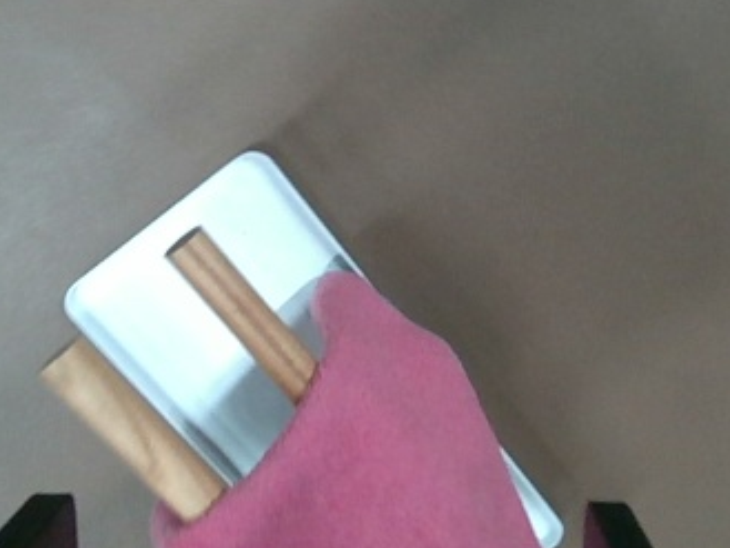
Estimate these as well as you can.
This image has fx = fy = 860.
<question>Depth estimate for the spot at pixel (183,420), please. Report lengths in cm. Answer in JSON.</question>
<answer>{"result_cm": 38.3}</answer>
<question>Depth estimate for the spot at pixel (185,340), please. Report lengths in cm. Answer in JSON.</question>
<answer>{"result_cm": 37.1}</answer>
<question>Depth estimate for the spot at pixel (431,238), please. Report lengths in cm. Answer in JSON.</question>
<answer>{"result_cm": 37.8}</answer>
